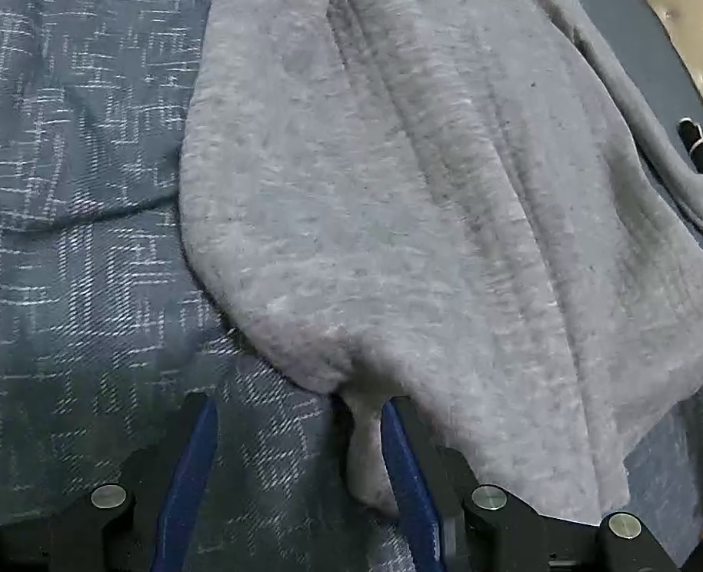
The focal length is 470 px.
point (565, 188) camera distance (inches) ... 10
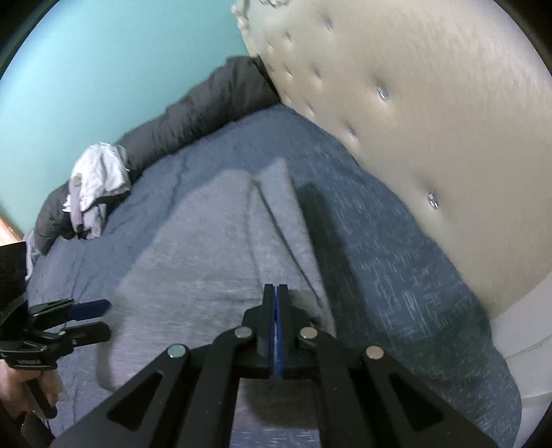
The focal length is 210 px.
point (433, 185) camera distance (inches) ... 7
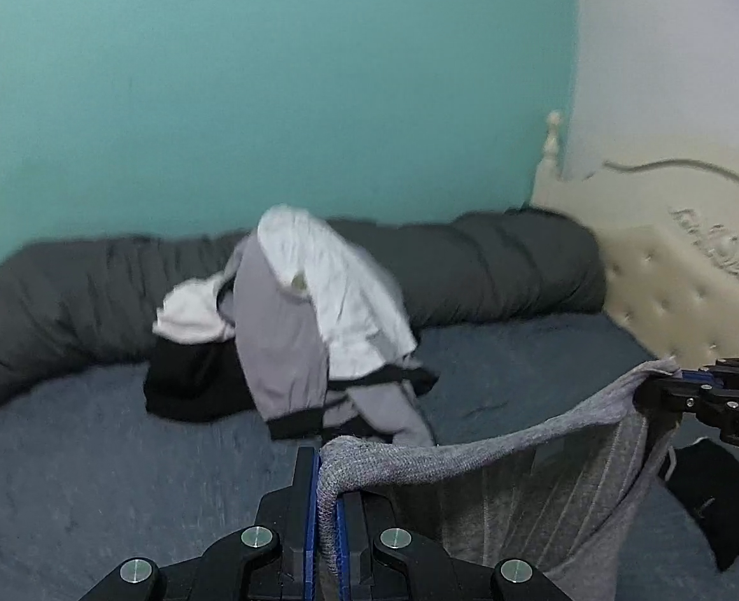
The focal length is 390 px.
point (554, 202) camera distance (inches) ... 49
